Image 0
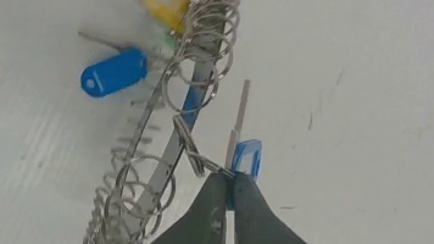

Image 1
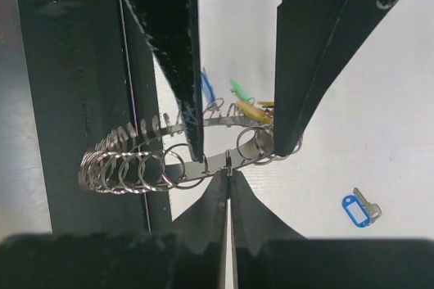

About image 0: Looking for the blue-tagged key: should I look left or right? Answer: left
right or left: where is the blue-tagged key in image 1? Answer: right
